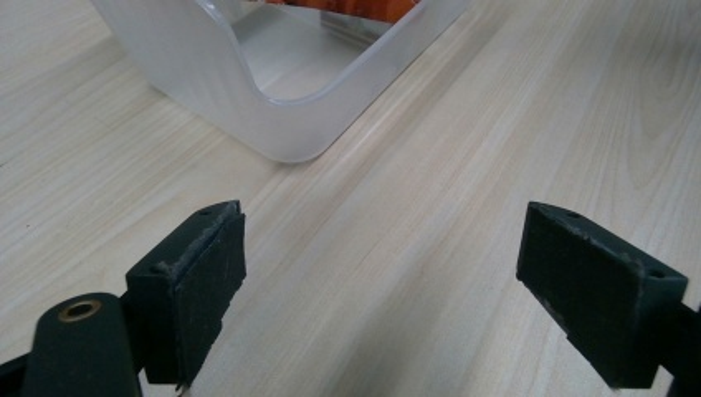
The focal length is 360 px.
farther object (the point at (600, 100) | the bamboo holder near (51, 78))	no bamboo holder in this image
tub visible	yep
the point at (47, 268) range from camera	15.6 cm
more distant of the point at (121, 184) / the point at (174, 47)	the point at (121, 184)
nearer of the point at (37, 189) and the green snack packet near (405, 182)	not found
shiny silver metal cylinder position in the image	not visible
